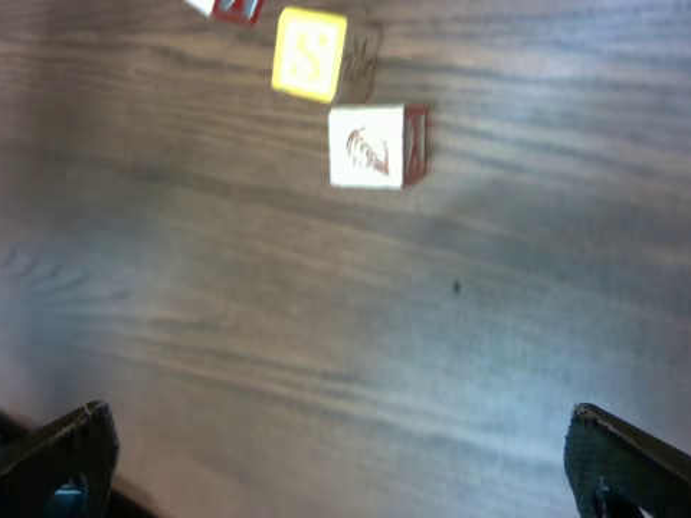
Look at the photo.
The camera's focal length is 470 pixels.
Which object, the spot at pixel x=493, y=304 or the spot at pixel x=190, y=382, has more distance to the camera? the spot at pixel x=190, y=382
Need depth of the spot at pixel x=295, y=479 from the camera. [inches] About 11.6 inches.
farther from camera: the spot at pixel x=665, y=393 than the spot at pixel x=259, y=206? Yes or no? no
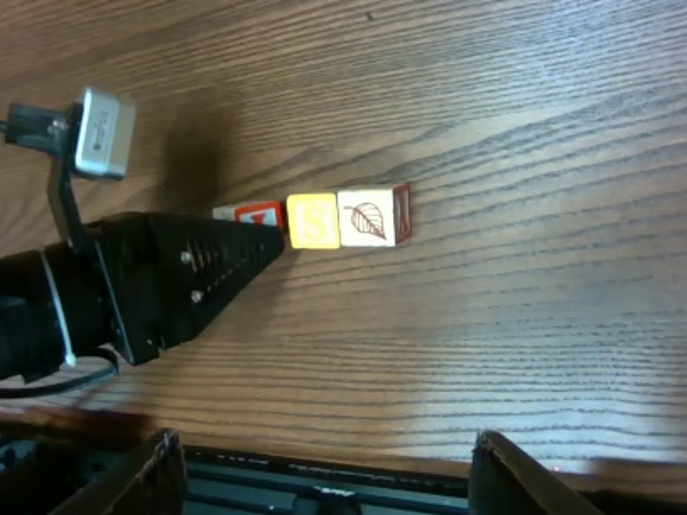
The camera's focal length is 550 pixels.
Which object, the spot at pixel x=659, y=448 or the spot at pixel x=240, y=471, has more distance to the camera? the spot at pixel x=240, y=471
Need depth of the spot at pixel x=454, y=340 from the camera. [inches] About 12.3 inches.
farther from camera: the spot at pixel x=90, y=93 than the spot at pixel x=424, y=456? Yes or no? no
